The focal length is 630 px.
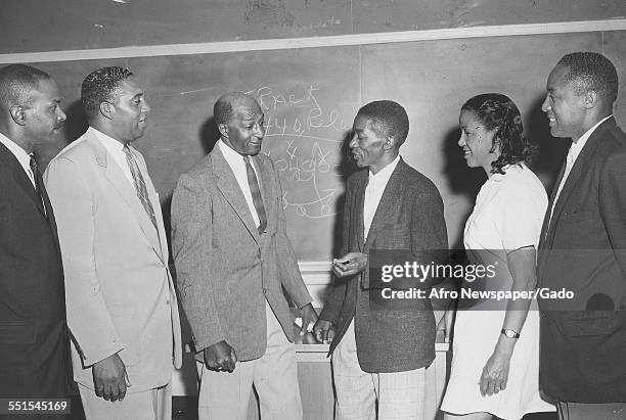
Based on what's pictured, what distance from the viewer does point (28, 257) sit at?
2031 millimetres

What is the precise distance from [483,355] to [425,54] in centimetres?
200

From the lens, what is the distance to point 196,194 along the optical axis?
8.09ft

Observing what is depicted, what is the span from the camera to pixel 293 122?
3.76 meters

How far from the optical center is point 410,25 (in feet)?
12.0

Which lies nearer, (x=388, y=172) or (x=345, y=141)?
(x=388, y=172)

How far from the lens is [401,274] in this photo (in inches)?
93.6

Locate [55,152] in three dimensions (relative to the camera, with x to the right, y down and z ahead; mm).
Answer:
(-1621, -361, 3971)

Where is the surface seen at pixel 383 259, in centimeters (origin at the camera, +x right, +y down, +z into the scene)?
(27, 19, 239)

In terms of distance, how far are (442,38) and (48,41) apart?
7.98 ft

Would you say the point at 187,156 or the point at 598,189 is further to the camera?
the point at 187,156

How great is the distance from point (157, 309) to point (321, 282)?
5.22 ft

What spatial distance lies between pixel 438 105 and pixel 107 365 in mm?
2370

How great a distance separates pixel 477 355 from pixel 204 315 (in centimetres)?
101

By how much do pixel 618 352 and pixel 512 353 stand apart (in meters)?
0.35

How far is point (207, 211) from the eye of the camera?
8.08ft

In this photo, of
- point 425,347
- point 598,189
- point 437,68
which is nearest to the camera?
point 598,189

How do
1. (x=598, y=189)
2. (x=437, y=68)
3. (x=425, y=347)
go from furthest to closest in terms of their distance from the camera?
(x=437, y=68) → (x=425, y=347) → (x=598, y=189)

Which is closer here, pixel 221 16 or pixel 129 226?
pixel 129 226

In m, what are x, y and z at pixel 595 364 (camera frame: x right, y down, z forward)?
(0.88, 0.48, 1.96)

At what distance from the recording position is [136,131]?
244cm

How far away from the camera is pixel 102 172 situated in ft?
7.32

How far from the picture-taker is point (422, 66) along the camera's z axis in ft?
12.0
